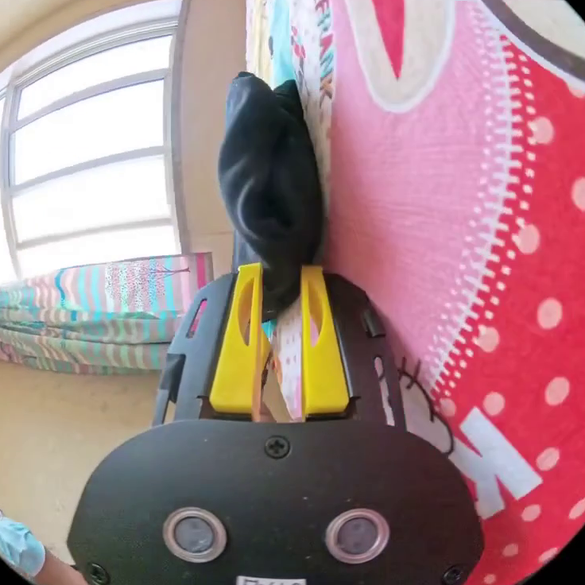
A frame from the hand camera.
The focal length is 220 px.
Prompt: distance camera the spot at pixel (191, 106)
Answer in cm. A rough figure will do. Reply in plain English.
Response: About 60 centimeters.

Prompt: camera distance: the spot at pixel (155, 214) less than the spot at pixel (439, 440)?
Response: no

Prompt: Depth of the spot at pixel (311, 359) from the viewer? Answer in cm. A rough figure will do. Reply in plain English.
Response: It's roughly 7 centimeters from the lens.

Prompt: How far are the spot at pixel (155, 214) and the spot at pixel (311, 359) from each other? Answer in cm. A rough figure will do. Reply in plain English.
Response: approx 116 centimeters

